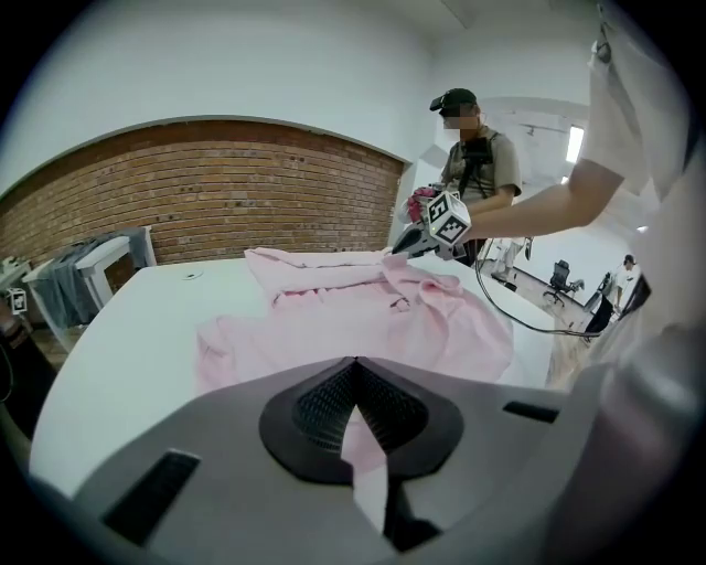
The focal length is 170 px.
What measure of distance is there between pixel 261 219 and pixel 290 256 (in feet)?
3.260

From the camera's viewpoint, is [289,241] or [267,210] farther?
[289,241]

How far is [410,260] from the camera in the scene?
0.607 meters

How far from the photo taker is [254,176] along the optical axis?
3.227ft

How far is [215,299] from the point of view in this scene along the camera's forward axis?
9.76 inches

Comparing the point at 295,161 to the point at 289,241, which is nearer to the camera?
the point at 295,161

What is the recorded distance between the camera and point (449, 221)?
0.293 m

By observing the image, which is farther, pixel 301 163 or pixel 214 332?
pixel 301 163

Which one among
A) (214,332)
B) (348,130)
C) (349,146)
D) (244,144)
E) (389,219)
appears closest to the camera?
(214,332)

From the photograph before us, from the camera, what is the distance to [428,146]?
1289mm

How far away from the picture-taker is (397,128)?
1.215 metres

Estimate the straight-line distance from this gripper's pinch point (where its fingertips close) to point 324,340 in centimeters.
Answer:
11.1

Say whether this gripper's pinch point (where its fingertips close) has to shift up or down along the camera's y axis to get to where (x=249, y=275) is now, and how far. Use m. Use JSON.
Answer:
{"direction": "up", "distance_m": 0.054}

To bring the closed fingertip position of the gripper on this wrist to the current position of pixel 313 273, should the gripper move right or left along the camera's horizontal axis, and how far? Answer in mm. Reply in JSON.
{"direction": "left", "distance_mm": 102}

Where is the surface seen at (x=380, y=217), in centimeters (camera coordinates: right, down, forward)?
(28.1, -63.2, 174.7)

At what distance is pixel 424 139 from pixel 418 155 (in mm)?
168

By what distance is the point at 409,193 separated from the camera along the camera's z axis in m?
1.599

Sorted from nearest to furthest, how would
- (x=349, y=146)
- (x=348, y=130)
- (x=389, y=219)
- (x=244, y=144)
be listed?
1. (x=244, y=144)
2. (x=348, y=130)
3. (x=349, y=146)
4. (x=389, y=219)

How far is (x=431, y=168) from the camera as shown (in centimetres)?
154.1

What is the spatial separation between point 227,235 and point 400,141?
5.628ft

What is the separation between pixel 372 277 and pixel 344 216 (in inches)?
49.67

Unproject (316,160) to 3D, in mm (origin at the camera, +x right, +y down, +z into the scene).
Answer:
(-305, -923, 1160)

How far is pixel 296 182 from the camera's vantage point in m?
1.165

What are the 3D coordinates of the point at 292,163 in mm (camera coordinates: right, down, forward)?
(-466, -853, 1086)

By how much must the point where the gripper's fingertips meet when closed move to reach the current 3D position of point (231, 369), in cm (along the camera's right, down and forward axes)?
(-14.8, 5.3, 3.9)

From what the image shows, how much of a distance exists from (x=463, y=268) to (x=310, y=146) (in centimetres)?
134.6

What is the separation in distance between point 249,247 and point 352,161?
1.142 meters
